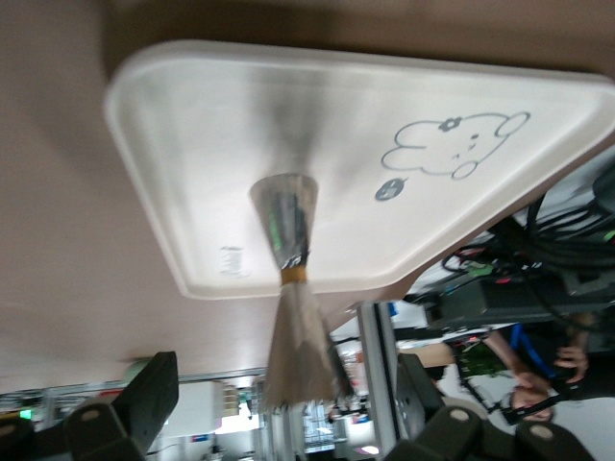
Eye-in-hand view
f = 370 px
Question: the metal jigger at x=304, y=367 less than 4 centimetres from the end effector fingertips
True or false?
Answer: true

